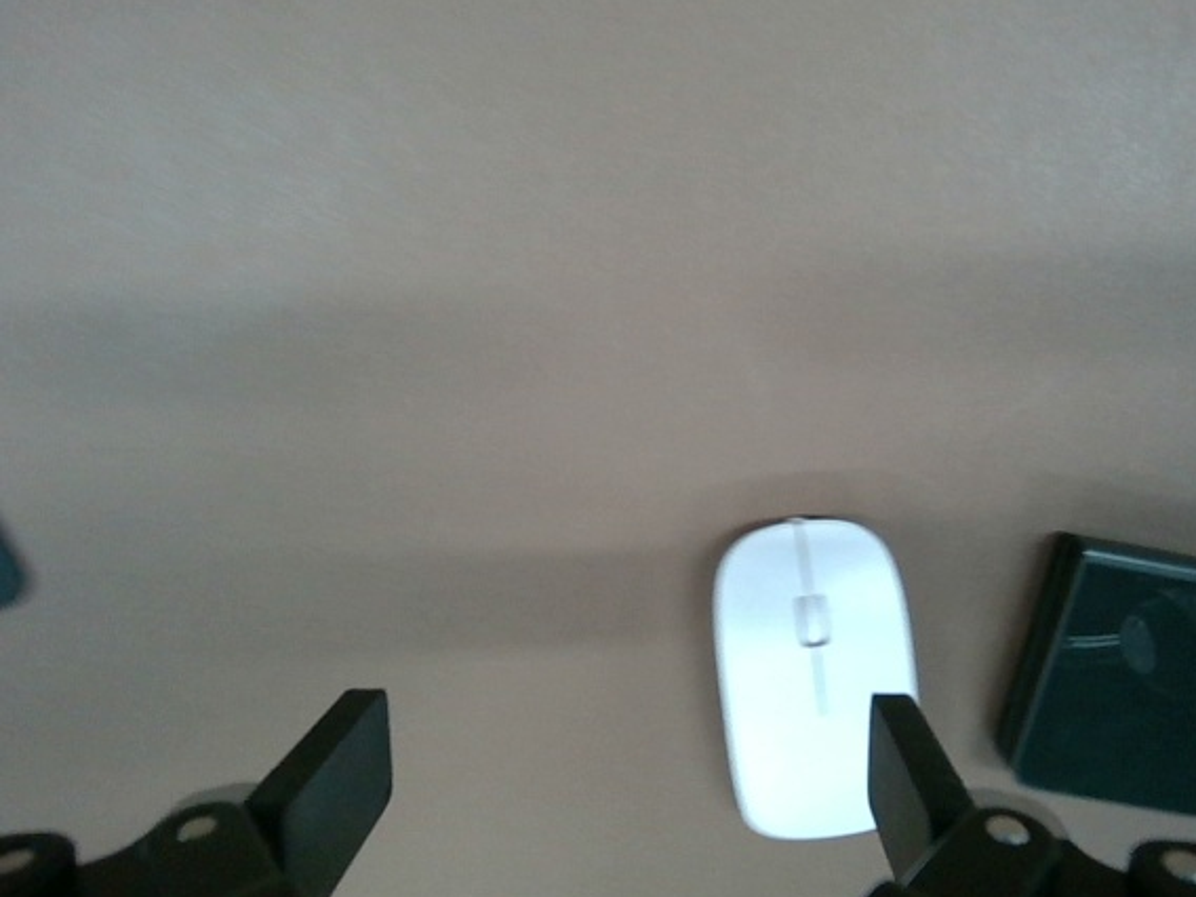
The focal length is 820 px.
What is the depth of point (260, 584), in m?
0.264
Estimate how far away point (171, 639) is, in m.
0.269
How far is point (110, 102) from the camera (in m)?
0.230
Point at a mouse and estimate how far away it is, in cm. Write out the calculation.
Position in the image: (811, 605)
Endpoints: (721, 686), (914, 667)
Span in pixels = √((914 − 721)² + (686 − 667)²) = 194 px
True span ≈ 5.8 cm
Distance from the camera = focal length × true span / span in pixels = 820 × 5.8 / 194 = 24.5 cm
